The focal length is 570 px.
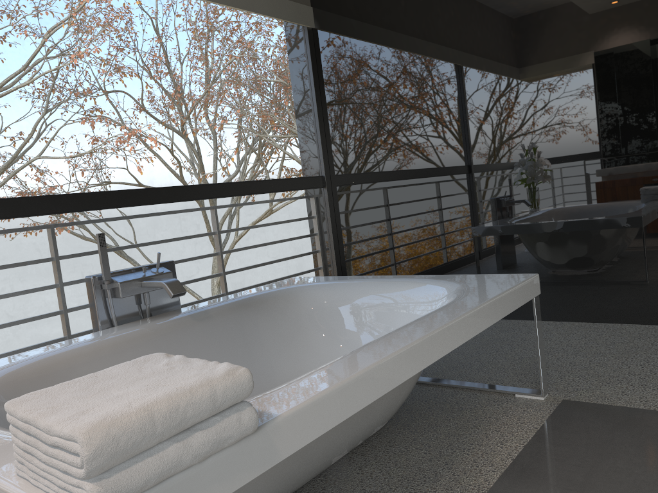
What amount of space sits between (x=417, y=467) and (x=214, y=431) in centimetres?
113

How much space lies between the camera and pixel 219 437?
94 centimetres

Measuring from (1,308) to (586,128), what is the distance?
380 cm

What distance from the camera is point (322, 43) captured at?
167 inches

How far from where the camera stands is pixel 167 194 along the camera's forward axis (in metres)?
3.20

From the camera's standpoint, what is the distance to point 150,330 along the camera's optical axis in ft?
7.24

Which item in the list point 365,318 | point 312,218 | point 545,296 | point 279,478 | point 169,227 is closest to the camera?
point 279,478

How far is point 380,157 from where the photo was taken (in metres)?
4.06

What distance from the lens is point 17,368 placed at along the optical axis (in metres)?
1.81

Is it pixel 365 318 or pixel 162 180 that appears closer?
pixel 365 318

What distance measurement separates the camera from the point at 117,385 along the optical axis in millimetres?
998

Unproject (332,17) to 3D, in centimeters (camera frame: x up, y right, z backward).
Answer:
(163, 3, -415)

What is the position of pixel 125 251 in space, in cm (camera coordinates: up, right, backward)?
(-8, -155, -435)

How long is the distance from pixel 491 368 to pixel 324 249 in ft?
19.2

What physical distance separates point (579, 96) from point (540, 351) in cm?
166

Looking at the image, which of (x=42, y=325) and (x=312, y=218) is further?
(x=312, y=218)

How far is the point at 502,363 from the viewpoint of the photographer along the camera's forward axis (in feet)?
9.18

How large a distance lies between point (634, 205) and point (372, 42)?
2.01 m

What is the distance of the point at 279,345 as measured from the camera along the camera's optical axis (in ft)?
8.53

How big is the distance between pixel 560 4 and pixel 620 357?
1955 mm

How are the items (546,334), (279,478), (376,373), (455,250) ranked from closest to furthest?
(376,373)
(279,478)
(546,334)
(455,250)

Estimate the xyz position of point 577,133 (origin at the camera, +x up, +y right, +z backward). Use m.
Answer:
(0.61, 1.42, -3.24)
